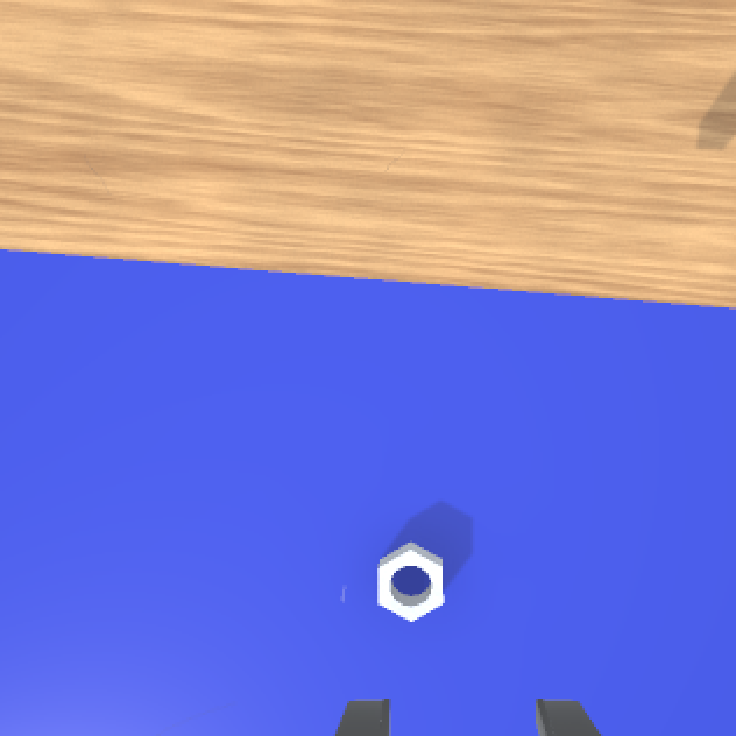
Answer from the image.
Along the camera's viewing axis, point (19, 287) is 0.243 m out.
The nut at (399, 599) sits 0.229 m from the camera.
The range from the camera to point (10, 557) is 0.245 m.
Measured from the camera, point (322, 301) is 0.237 m away.
